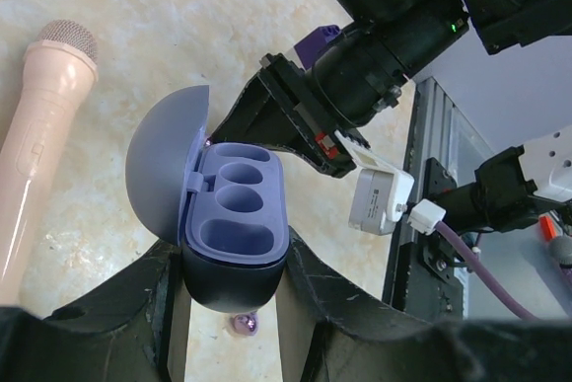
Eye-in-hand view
The real width of the blue-grey charging case located at 205,194 is roughly 2.4 in.
The blue-grey charging case located at 205,194 sits 4.7 in from the camera.
